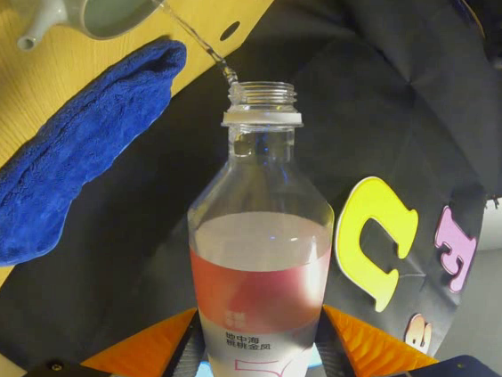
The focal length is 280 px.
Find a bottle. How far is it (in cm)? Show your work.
Position in the image: (261, 215)
Edges: (190, 243), (330, 243)
Size in pixels = 330 − 190 = 140 px
Actual size ≈ 5.1 cm
Depth = focal length × actual size / size in pixels = 280 × 5.1 / 140 = 10.2 cm
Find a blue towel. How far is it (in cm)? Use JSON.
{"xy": [16, 219], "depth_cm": 22.5}
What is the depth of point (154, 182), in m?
0.49
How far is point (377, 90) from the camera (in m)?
0.66
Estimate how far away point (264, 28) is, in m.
0.58
